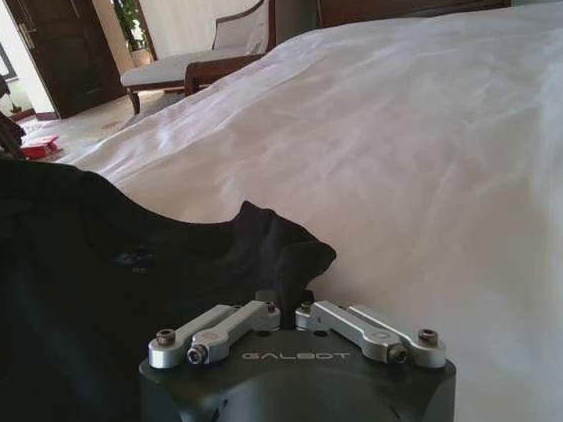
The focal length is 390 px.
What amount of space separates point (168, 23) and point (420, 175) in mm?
4198

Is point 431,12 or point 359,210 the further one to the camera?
point 431,12

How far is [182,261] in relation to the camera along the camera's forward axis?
275 mm

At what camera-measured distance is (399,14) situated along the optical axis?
2424mm

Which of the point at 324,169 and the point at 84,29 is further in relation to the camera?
the point at 84,29

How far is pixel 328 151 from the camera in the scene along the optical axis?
0.418 metres

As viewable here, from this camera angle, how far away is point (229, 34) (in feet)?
11.262

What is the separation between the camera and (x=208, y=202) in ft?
1.209

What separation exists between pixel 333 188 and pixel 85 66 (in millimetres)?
4885

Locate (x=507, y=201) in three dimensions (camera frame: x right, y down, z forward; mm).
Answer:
(162, -7, 286)

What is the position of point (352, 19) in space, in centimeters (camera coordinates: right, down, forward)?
(46.6, -126.3, 257.5)

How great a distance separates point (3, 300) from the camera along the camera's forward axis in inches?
10.24

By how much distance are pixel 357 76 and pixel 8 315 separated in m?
0.583

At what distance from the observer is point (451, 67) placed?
0.584m

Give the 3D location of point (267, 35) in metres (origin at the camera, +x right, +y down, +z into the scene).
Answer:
(-0.096, -1.195, 2.640)

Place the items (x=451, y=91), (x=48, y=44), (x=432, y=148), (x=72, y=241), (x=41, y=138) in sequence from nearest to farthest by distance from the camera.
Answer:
1. (x=72, y=241)
2. (x=432, y=148)
3. (x=451, y=91)
4. (x=41, y=138)
5. (x=48, y=44)

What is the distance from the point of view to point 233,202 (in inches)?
14.20

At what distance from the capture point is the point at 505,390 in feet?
0.587

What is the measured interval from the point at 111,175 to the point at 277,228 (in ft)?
1.032

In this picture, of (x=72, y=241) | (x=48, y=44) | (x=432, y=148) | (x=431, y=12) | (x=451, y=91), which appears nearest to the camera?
(x=72, y=241)

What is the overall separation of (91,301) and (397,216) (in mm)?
221

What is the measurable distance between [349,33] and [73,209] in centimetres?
91.1

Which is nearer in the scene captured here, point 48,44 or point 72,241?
point 72,241
